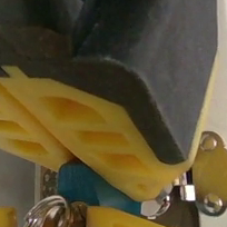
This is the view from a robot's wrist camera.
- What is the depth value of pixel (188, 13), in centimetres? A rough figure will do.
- It's about 7 centimetres away.
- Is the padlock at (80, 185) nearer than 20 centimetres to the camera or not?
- Yep
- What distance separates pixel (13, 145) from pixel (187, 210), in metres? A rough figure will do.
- I get 0.05 metres.
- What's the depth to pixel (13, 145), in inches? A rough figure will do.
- Roughly 4 inches from the viewpoint.
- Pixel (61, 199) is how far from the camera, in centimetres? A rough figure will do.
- It's about 10 centimetres away.
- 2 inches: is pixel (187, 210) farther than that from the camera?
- Yep
